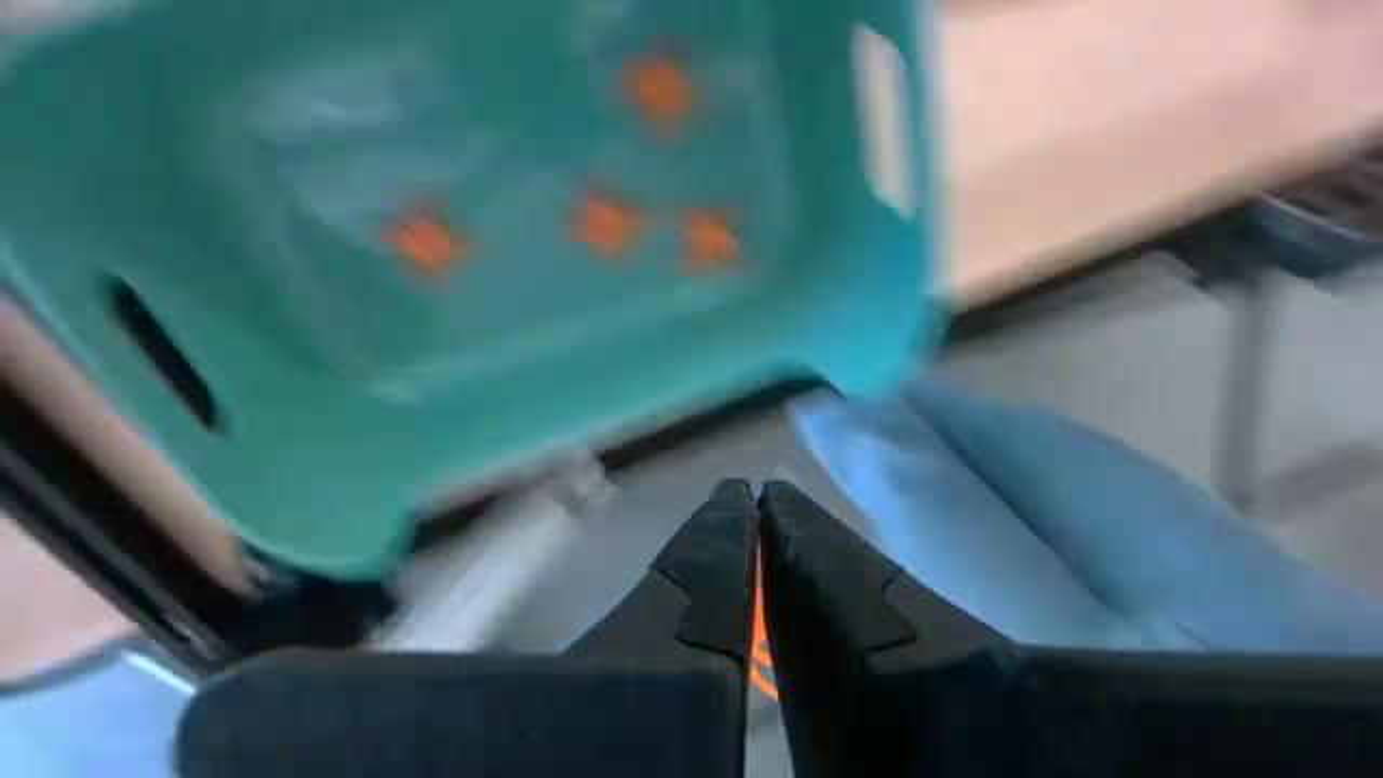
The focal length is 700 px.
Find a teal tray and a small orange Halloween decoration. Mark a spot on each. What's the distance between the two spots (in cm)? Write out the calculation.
Teal tray: pixel (420, 236), depth ~ 23.0 cm
Small orange Halloween decoration: pixel (707, 236), depth ~ 25.2 cm
Gap across the image ~ 9.5 cm
Depth gap = 25.2 - 23.0 = 2.2 cm
Total distance = sqrt(gap across the image**2 + depth gap**2) = sqrt(9.5**2 + 2.2**2) = 9.8 cm
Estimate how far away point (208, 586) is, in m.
0.28
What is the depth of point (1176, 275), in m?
0.31
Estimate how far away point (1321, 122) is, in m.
0.29
